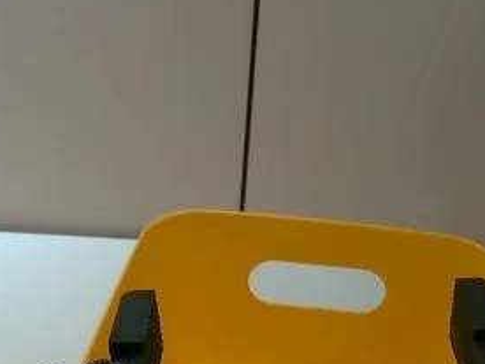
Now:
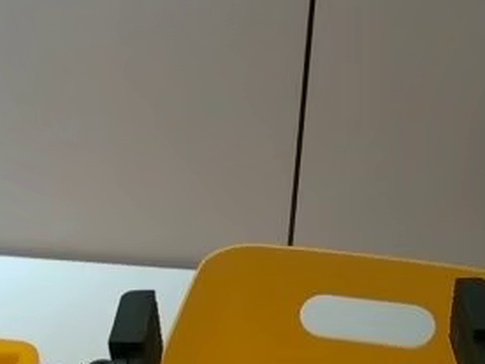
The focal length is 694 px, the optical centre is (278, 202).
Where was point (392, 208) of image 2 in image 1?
[345, 173]
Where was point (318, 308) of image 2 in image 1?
[268, 275]
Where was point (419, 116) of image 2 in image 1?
[371, 79]
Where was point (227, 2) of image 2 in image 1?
out of view
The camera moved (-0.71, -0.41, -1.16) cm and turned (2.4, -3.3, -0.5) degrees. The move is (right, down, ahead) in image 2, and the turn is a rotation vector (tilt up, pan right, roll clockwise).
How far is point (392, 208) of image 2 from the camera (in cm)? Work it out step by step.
In image 1: (345, 173)
Lens distortion: small
With the camera's turn undone = (345, 173) rotated by (-2.4, 3.3, 0.5) degrees = (386, 203)
Parallax in x = 386 - 392 = -6 px, too small to triangulate
Depth ~ 55.6 cm
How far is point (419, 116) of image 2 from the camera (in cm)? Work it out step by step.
In image 1: (371, 79)
Lens distortion: small
With the camera's turn undone = (371, 79) rotated by (-2.4, 3.3, 0.5) degrees = (412, 109)
Parallax in x = 412 - 419 = -7 px, too small to triangulate
Depth ~ 50.7 cm
